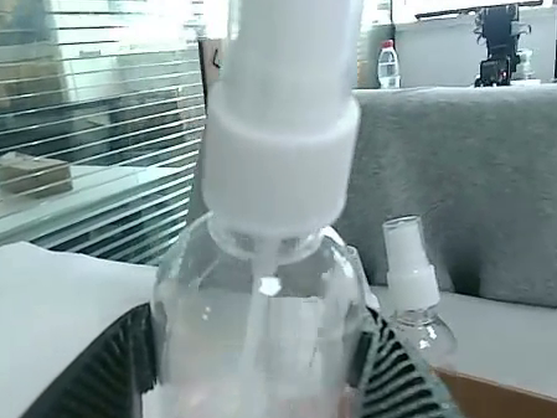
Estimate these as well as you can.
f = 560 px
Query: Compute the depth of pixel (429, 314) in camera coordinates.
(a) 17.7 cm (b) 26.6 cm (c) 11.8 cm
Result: b
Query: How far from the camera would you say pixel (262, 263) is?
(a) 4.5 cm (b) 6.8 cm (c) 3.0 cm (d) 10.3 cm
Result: d
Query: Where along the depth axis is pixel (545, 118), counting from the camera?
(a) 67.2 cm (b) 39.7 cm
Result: b
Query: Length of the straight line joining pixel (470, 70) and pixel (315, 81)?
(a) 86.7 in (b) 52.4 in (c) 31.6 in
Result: a
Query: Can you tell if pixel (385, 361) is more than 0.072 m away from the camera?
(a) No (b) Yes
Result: b
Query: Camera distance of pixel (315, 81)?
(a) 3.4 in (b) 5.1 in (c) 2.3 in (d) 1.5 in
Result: a
